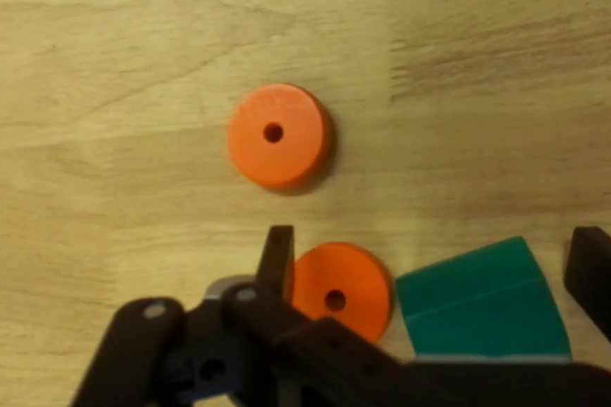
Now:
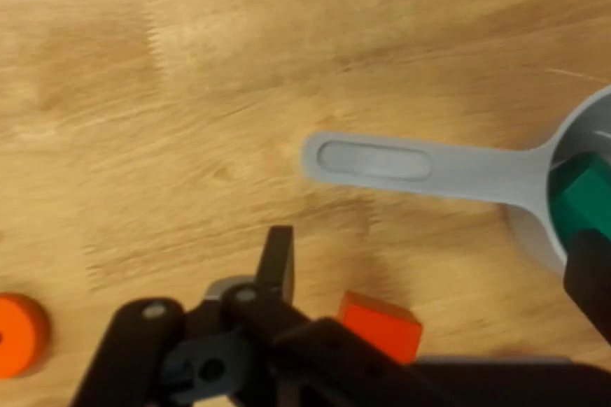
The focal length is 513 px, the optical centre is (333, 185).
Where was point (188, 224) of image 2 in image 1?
[536, 22]
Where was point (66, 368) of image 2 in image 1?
[347, 192]
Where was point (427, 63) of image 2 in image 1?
out of view
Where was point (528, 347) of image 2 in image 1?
out of view
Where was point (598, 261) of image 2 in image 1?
on the gripper
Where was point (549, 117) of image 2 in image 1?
out of view
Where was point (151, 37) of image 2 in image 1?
out of view
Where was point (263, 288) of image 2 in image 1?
on the gripper
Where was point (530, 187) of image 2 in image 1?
out of view
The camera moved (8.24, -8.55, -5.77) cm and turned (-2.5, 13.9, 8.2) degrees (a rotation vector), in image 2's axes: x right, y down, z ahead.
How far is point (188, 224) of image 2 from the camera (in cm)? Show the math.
Match in image 1: (536, 22)
Lens distortion: small
With the camera's turn undone = (536, 22) rotated by (2.5, -13.9, -8.2) degrees = (379, -11)
Disparity in y = -11 - 224 = -235 px
Pixels from centre = -11 - 185 = -196 px
Depth = (focal length * move down - pixels from centre * move ahead) / disparity = (513 * (-8.55) - (-196) * (-5.77)) / (-235) = (-4386.15 - 1130.92) / (-235) = -5517.07 / (-235) = 23.5 cm
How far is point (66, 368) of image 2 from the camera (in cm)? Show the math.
Match in image 1: (347, 192)
Lens distortion: small
With the camera's turn undone = (347, 192) rotated by (2.5, -13.9, -8.2) degrees = (220, 176)
Disparity in y = 176 - 368 = -192 px
Pixels from centre = 176 - 185 = -9 px
Depth = (focal length * move down - pixels from centre * move ahead) / disparity = (513 * (-8.55) - (-9) * (-5.77)) / (-192) = (-4386.15 - 51.93) / (-192) = -4438.08 / (-192) = 23.1 cm
